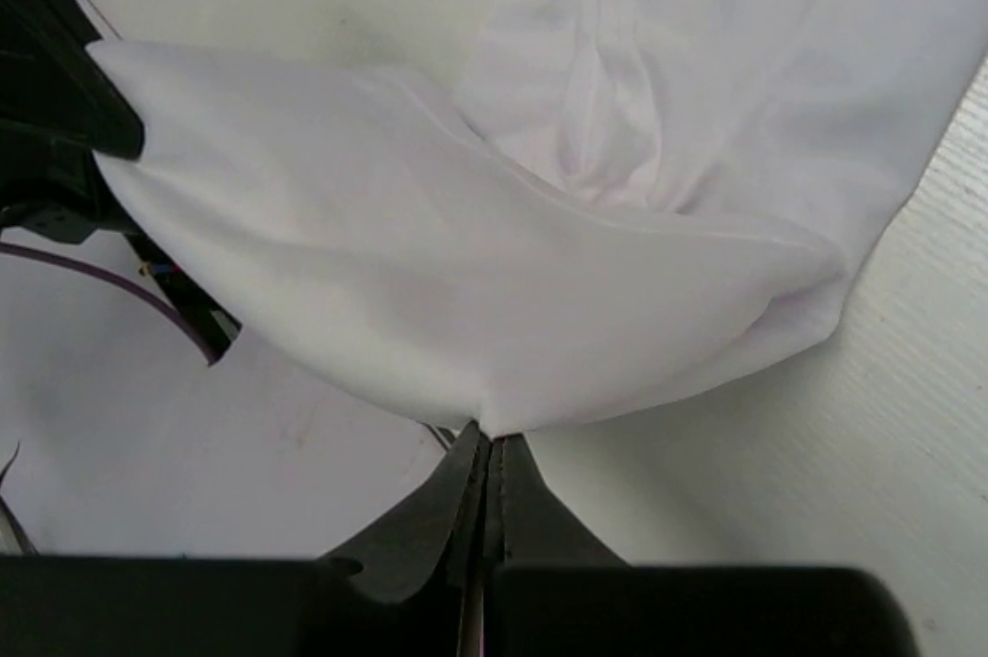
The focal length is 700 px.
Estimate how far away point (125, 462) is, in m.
0.59
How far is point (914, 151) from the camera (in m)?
0.26
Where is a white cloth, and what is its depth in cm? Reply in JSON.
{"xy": [724, 98], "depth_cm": 29.8}
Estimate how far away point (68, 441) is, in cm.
64.5
